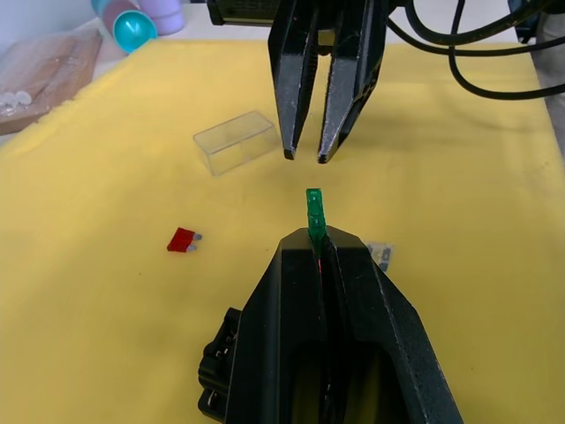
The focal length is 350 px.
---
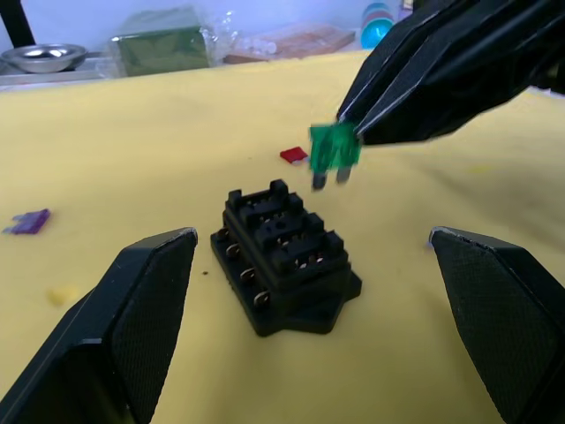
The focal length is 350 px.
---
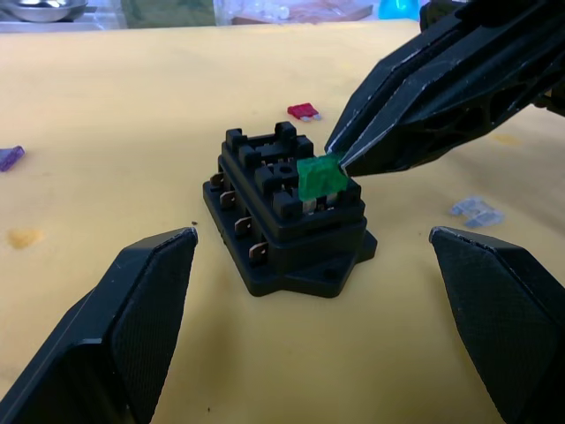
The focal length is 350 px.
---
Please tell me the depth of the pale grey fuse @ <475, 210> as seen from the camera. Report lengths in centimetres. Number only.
16.6
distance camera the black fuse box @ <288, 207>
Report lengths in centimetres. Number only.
10.8
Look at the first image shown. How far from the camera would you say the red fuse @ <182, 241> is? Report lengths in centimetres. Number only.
23.5
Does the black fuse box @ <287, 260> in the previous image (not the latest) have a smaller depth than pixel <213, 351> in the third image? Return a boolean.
false
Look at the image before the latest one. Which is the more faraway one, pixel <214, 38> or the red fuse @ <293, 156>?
pixel <214, 38>
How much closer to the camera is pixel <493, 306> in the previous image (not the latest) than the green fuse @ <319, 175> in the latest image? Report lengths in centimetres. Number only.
3.1
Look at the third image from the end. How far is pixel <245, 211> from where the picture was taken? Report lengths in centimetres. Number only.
25.1
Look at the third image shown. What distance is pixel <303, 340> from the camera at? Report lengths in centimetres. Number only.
10.8
